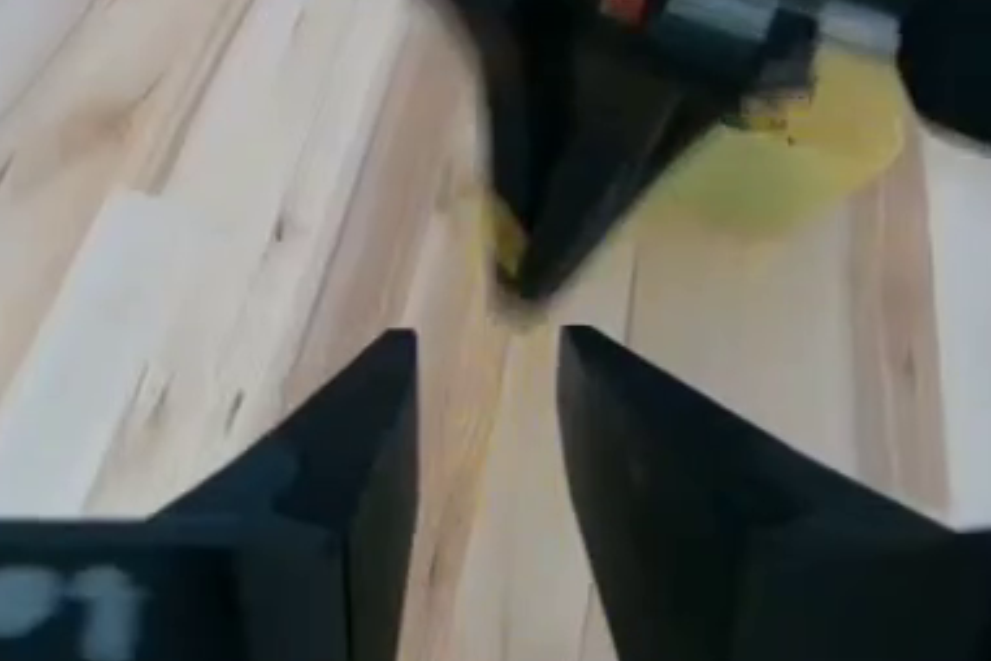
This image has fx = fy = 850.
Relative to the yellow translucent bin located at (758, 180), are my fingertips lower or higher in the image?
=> In the image, the fingertips appear lower than the yellow translucent bin located at (758, 180).
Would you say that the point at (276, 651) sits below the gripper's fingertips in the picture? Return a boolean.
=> True.
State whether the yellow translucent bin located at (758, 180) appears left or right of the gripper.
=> That's right.
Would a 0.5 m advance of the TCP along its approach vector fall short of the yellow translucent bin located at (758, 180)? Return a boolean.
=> False
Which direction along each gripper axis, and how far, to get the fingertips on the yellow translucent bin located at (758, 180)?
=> Go 0.128 m right, 0.047 m down and 0.233 m forward.
